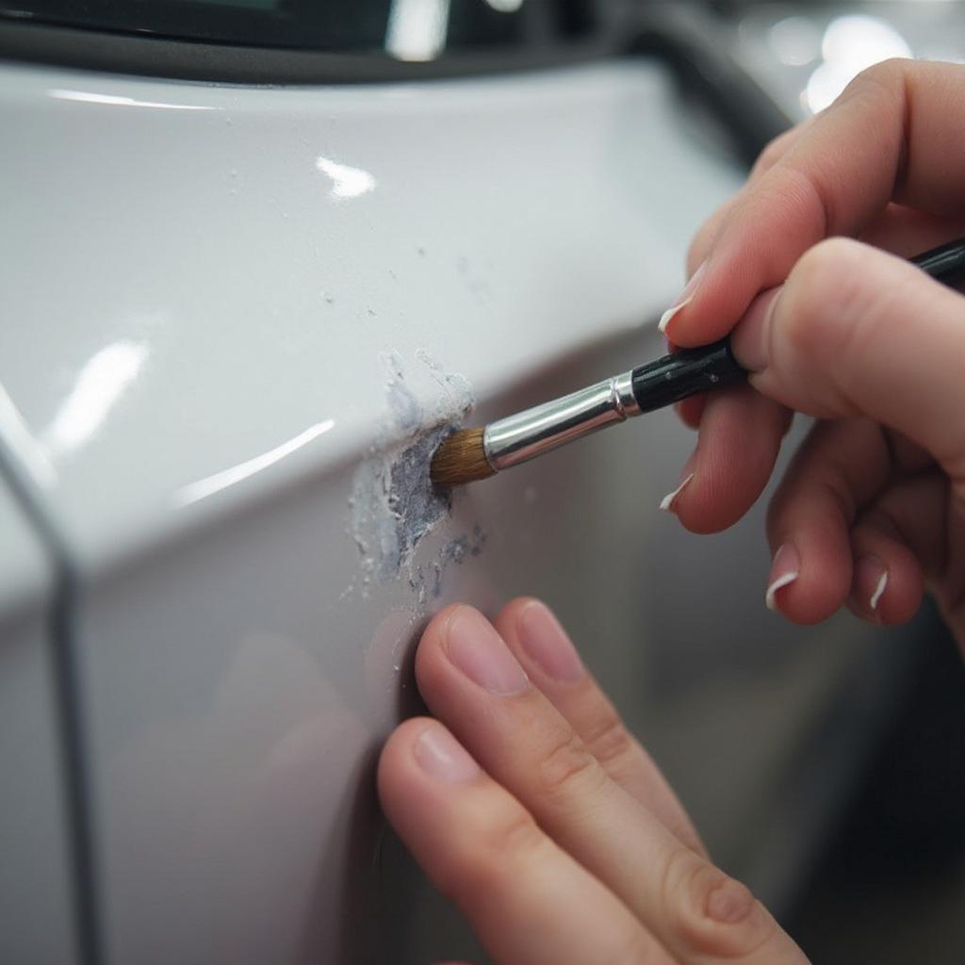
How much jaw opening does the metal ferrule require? To grasp the metal ferrule, the gripper must open about 6 mm.
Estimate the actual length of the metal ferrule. End to end, the metal ferrule spans about 24 mm.
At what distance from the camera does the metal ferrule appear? Seen from the camera, the metal ferrule lies at a depth of 218 mm.
